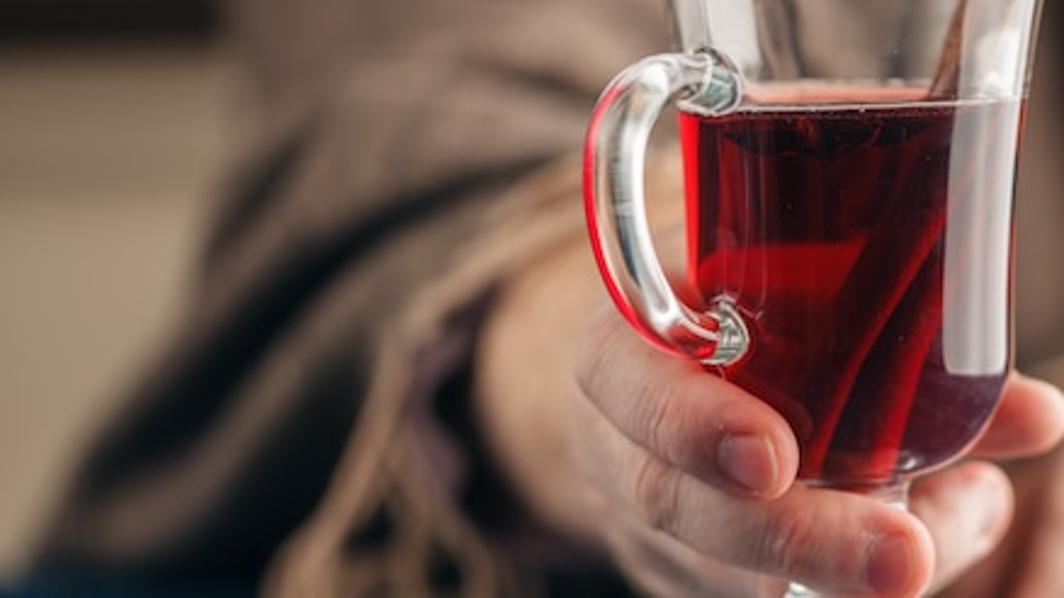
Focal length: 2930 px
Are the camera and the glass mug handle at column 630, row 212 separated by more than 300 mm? yes
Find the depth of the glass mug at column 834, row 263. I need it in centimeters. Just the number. 57.5
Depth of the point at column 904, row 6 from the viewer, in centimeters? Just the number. 57.8
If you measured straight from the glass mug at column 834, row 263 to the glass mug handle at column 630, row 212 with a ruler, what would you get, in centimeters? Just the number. 4.7
